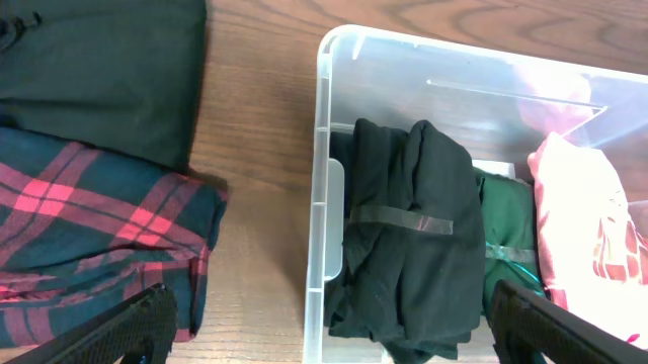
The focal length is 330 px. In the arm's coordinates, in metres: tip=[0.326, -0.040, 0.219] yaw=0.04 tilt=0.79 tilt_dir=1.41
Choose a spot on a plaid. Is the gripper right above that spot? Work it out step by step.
Plaid: at (91, 243)
Spot straight below the gripper: (277, 290)
Gap right in the image: about -0.144 m
Gap up in the image: about 0.032 m
Image right, in the arm's axes = (cos(yaw), sin(yaw)) = (cos(0.04), sin(0.04)) = (0.999, 0.040)
Image up, in the arm's axes = (-sin(yaw), cos(yaw)) = (-0.040, 0.999)
Move = gap right * image right + gap up * image up = -0.144 * (0.999, 0.040) + 0.032 * (-0.040, 0.999) = (-0.145, 0.026) m
Goal = tip + move = (0.326, -0.040) + (-0.145, 0.026) = (0.181, -0.014) m
Length of the move = sqrt((-0.145)^2 + 0.026^2) = 0.147 m
Lined up (within 0.02 m)? 0.147 >= 0.02, so no
